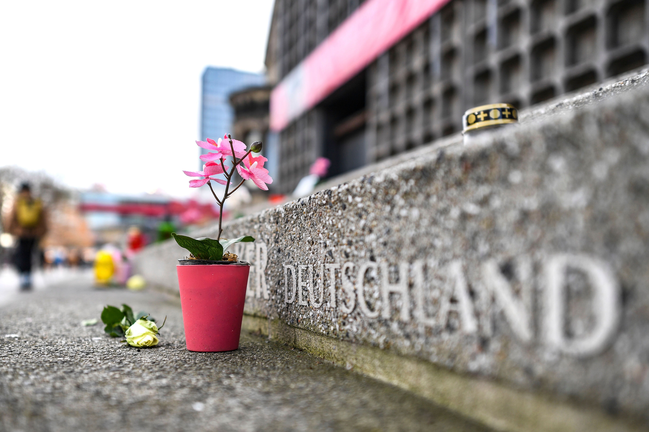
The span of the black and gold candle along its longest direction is 0.057 m.
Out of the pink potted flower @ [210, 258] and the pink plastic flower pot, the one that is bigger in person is the pink potted flower.
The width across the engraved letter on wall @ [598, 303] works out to 0.061 m.
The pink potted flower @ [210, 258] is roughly 0.085 m across.
